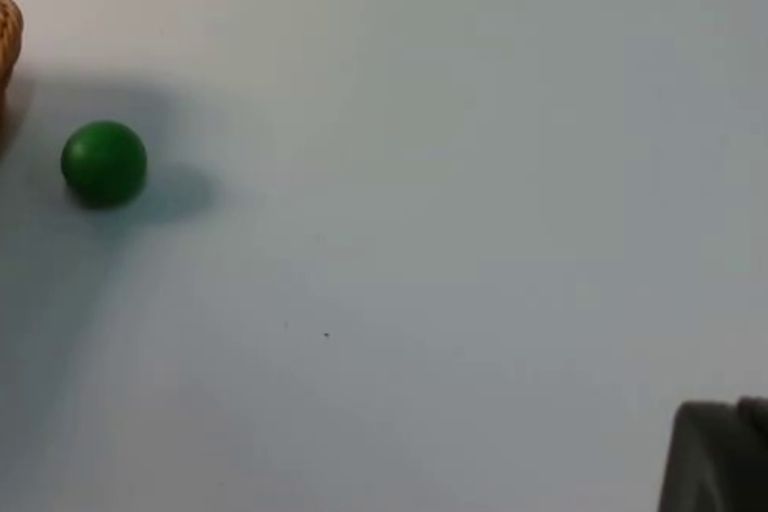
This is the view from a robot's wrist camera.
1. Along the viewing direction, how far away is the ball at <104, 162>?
Roughly 48cm from the viewpoint.
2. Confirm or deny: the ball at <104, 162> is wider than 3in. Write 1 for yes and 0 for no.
0
